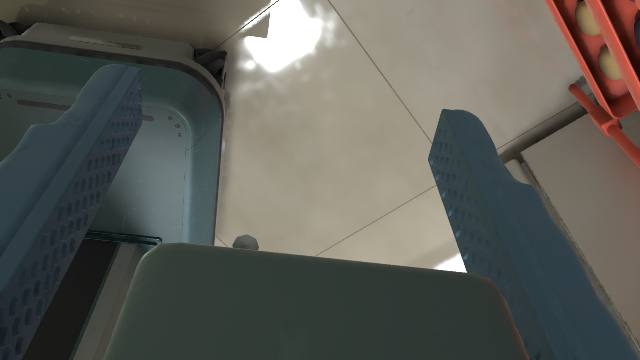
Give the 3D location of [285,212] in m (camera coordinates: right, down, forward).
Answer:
(-0.089, 0.084, 1.559)

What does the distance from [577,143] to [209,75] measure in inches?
31.80

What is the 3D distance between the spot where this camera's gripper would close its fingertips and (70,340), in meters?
0.991

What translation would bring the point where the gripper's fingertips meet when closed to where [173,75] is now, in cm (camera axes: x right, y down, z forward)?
(-26.8, -17.9, 97.1)

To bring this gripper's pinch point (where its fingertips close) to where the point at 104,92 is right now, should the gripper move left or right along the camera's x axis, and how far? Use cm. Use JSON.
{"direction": "left", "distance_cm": 4.3}

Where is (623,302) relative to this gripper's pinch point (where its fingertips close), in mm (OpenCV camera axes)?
(505, 218, 823)

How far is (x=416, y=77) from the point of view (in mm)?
1370

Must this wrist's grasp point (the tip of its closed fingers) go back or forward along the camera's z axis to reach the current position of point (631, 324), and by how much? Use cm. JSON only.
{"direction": "forward", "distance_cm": 78.7}

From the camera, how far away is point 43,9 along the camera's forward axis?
1.272 meters

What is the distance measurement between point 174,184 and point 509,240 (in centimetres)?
113.4

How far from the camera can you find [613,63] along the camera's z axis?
1163mm

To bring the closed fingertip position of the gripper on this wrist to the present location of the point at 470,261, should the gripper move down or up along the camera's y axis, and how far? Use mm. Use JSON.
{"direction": "down", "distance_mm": 35}

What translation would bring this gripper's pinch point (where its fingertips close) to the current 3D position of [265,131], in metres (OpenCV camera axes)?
(-0.121, -0.097, 1.267)

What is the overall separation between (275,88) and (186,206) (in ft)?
1.132

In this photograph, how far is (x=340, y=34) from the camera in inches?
51.71

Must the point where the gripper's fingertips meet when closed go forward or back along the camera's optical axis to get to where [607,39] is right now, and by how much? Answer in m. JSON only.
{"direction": "forward", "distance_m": 0.680}

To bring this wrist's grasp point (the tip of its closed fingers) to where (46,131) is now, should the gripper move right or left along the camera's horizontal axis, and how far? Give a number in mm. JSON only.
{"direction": "left", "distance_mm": 48}

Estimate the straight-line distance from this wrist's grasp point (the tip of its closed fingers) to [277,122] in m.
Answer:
1.264

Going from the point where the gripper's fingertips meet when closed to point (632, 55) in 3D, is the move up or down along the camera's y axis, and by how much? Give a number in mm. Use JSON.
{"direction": "up", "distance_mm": 164}

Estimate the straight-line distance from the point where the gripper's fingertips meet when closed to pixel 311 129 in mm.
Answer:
1271
